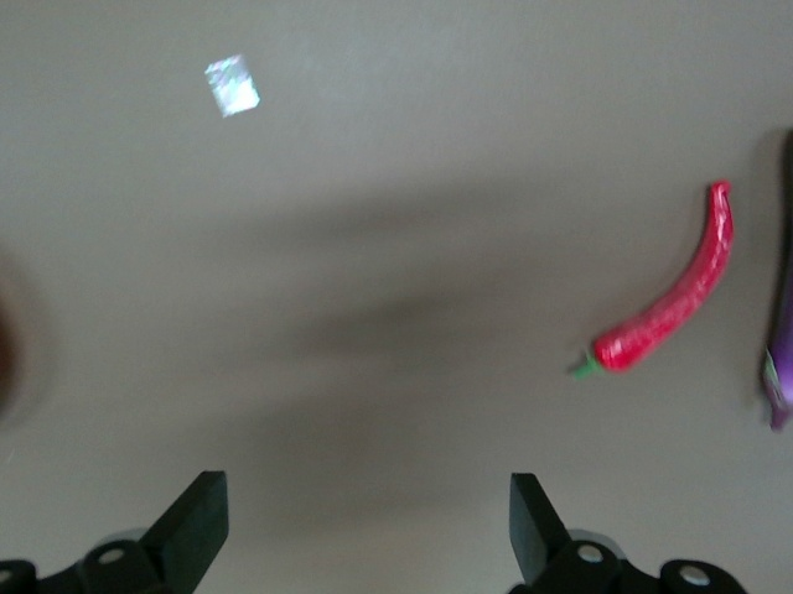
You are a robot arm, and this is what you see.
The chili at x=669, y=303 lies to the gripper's right.
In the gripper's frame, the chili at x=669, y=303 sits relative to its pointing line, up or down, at 1.7 inches up.
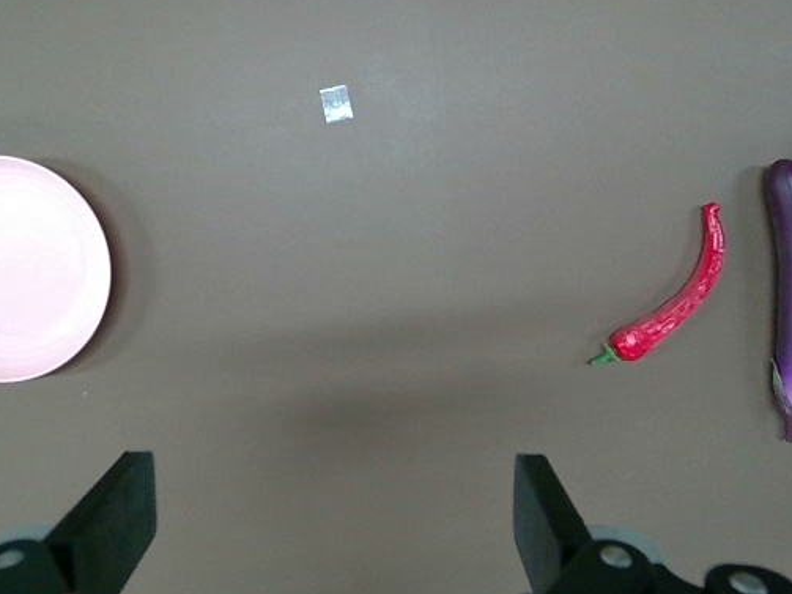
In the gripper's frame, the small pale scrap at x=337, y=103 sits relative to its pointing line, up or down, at 5.8 inches up.
